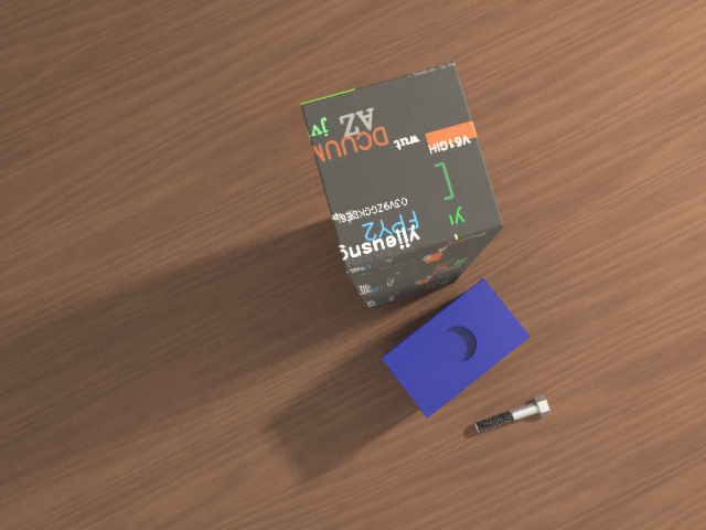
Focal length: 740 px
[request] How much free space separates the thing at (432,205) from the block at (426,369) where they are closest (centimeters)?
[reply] 1
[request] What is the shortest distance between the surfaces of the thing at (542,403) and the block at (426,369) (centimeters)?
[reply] 3
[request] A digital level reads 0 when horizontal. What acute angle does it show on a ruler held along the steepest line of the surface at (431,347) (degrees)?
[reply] 0
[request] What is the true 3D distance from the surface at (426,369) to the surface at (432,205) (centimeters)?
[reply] 17
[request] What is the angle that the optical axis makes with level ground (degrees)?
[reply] 83
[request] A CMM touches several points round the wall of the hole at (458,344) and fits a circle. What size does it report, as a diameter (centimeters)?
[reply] 2
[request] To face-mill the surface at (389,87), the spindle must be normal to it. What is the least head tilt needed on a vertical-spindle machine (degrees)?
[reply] 1
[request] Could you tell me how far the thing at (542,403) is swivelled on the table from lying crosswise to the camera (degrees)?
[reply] 18
